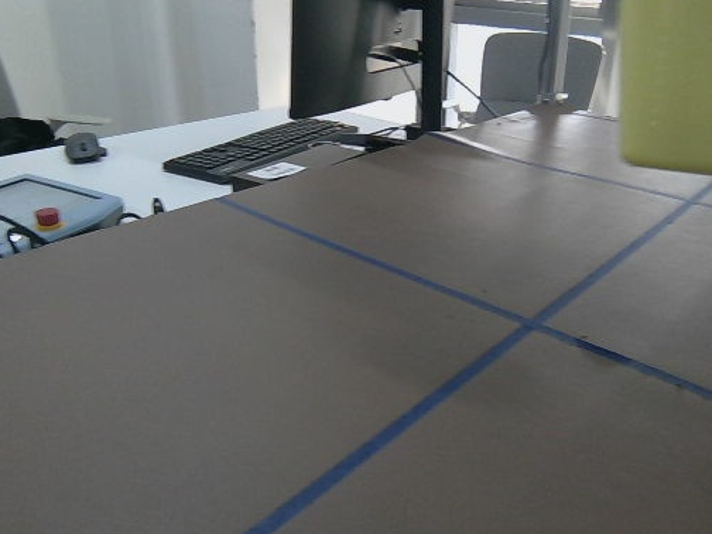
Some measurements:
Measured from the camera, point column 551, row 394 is seventeen inches away.
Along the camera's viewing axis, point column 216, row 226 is twenty-six inches out.
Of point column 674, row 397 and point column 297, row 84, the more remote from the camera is point column 297, row 84.
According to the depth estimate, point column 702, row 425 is sixteen inches from the camera.
